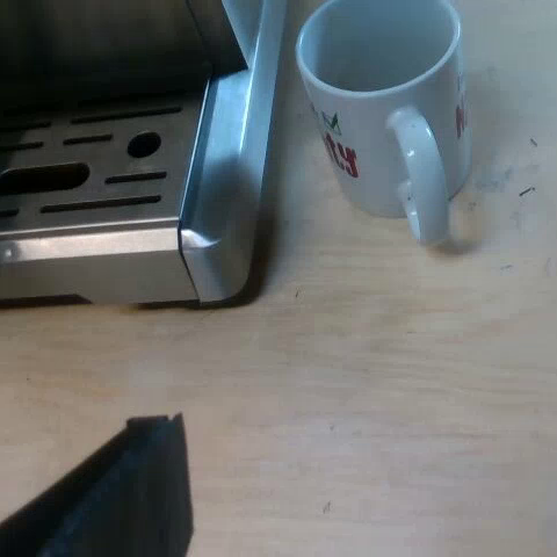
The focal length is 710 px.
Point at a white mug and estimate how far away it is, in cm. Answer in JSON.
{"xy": [375, 110], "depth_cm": 33.7}
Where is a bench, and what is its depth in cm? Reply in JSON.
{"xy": [487, 383], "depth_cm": 34.6}
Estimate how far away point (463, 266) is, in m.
0.385
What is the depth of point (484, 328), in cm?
36.2
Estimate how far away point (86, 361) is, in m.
0.388
